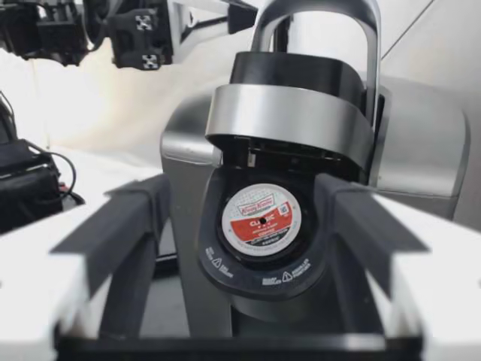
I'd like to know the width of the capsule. 5.1 cm
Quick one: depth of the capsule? 30.3 cm
